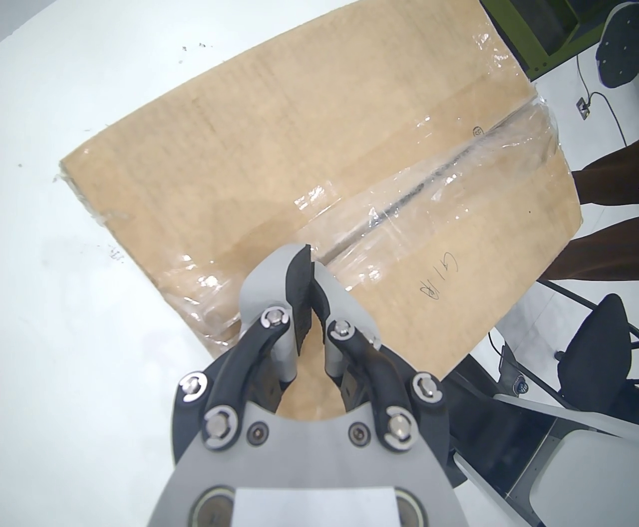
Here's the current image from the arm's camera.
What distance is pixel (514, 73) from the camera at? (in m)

0.167

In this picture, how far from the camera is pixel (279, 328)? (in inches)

3.4

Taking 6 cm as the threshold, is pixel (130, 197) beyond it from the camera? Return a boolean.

True

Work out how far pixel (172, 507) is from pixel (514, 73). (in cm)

30.1

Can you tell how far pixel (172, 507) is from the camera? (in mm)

46

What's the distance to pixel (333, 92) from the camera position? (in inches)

5.6

